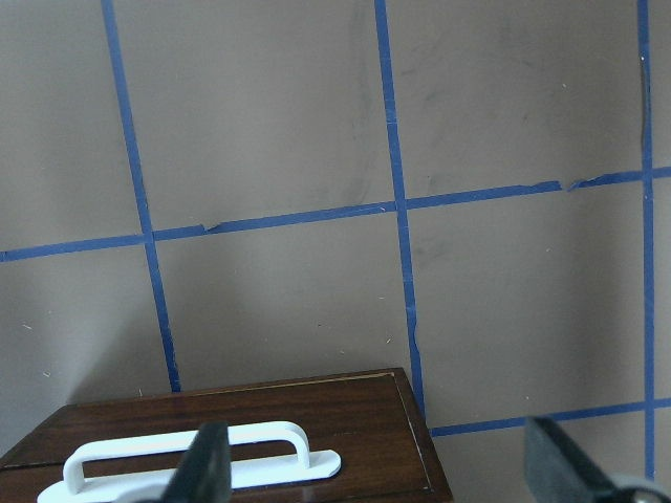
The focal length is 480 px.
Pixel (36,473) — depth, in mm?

about 373 mm

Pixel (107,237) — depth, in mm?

about 463 mm

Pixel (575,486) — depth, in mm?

about 112 mm

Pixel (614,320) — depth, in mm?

about 486 mm

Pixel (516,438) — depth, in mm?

about 505 mm

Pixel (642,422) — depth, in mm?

about 505 mm

